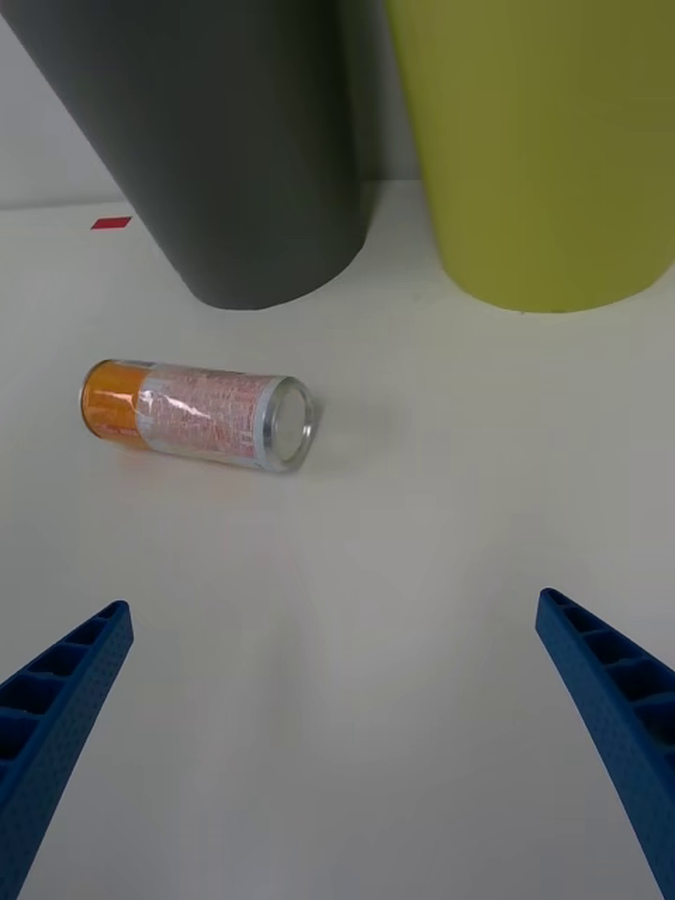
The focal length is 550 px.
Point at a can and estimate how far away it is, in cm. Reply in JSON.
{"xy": [198, 414], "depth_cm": 29.4}
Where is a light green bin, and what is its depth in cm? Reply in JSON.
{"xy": [542, 139], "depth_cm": 25.3}
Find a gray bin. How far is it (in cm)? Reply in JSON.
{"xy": [210, 139], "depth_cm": 30.6}
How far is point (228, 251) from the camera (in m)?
0.370
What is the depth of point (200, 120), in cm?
29.6
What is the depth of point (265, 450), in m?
0.284
